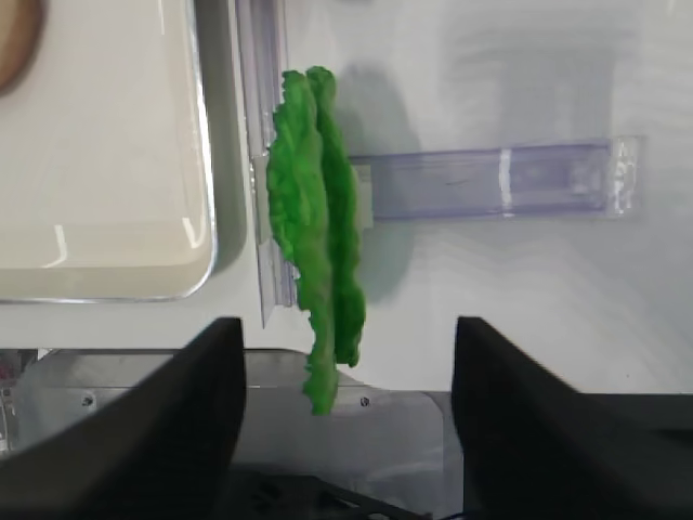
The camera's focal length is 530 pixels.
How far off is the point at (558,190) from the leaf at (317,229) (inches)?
6.2 inches.
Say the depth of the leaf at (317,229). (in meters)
0.143 meters.
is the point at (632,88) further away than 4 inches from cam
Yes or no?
Yes.
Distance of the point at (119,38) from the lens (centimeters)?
25.4 centimeters.
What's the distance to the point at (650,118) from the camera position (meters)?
0.244 meters.
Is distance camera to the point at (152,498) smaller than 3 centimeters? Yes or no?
No.
